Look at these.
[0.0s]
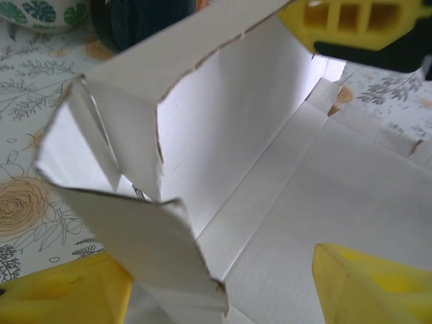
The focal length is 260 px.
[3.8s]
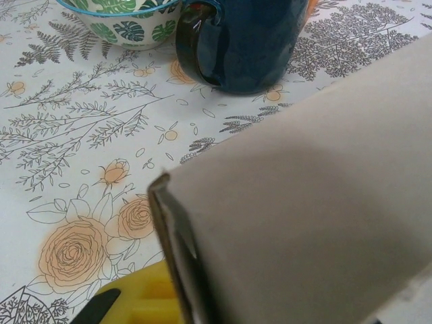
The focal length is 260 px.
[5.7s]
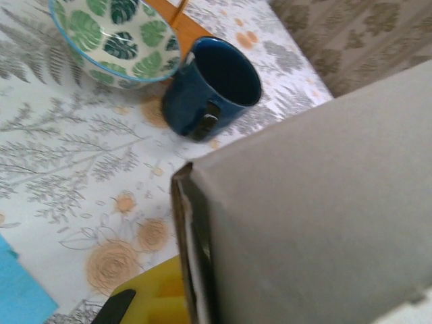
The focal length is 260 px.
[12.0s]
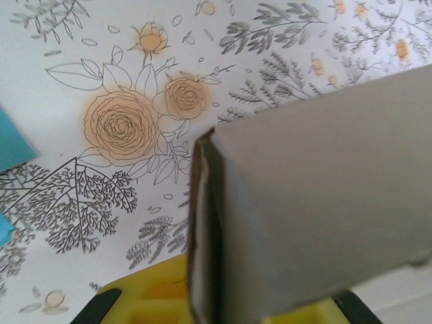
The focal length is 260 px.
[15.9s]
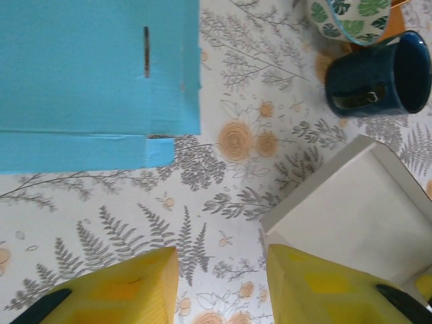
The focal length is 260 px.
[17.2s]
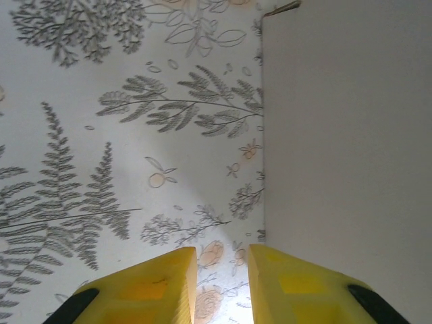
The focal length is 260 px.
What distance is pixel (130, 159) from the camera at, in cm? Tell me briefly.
Roughly 12.4 centimetres from the viewpoint.
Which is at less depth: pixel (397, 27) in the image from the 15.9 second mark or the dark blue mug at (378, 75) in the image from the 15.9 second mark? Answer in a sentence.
The dark blue mug at (378, 75) in the image from the 15.9 second mark is closer to the camera.
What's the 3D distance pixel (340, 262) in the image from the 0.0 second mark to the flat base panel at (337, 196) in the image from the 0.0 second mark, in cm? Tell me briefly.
Straight line: 14.4 centimetres.
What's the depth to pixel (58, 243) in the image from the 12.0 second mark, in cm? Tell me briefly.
Close to 12.6 centimetres.
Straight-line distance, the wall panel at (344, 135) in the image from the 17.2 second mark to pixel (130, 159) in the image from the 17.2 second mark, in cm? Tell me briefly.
~10.2 centimetres
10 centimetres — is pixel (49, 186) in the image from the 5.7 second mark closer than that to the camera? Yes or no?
no
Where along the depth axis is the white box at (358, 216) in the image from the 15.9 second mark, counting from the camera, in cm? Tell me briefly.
Estimated at 27.6 centimetres.
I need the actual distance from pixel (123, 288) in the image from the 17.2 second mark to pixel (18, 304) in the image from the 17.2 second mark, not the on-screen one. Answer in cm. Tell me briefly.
roughly 7.8 centimetres
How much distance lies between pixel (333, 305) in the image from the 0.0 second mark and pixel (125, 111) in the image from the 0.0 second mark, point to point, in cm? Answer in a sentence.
The distance is about 8.1 centimetres.
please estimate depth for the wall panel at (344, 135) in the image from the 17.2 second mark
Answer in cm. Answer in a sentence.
It's about 12.2 centimetres away.
